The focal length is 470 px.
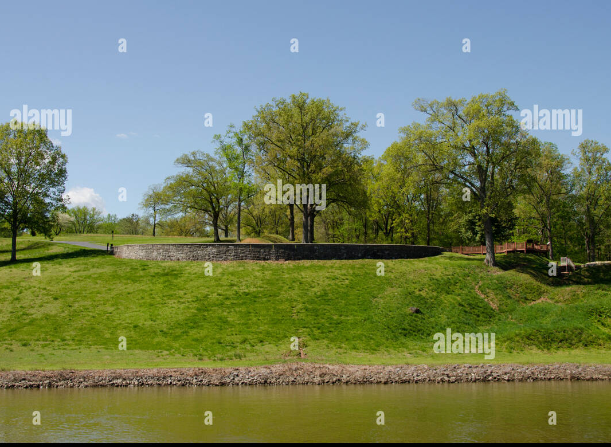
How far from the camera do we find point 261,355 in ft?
103

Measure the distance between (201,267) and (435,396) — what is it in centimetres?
3070

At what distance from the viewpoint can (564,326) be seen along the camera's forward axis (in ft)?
122

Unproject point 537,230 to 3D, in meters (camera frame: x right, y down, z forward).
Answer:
(37.94, 1.17, 77.06)

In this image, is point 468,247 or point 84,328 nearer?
point 84,328

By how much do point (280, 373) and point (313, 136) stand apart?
38.0m

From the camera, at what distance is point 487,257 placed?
5014cm

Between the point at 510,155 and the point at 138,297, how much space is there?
39393 mm

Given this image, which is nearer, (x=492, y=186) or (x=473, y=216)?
(x=492, y=186)

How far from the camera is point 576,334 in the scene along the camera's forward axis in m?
36.3

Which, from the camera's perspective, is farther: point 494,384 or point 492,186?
point 492,186

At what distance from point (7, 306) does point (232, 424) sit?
30.4 meters

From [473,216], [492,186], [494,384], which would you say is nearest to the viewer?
[494,384]

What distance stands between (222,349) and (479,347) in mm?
18900

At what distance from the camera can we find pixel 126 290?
138 ft

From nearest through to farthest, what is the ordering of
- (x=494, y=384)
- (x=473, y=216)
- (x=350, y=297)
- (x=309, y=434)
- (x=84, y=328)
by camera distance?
(x=309, y=434), (x=494, y=384), (x=84, y=328), (x=350, y=297), (x=473, y=216)

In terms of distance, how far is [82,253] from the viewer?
56.7m

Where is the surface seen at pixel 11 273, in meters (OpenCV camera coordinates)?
(-29.92, 5.05, 46.86)

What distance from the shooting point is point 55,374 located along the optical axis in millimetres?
25567

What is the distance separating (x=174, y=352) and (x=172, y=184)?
4236cm

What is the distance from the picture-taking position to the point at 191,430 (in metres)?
16.5

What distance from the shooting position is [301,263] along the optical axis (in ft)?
158

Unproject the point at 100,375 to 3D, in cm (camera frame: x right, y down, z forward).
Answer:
(-1144, 844, 2573)
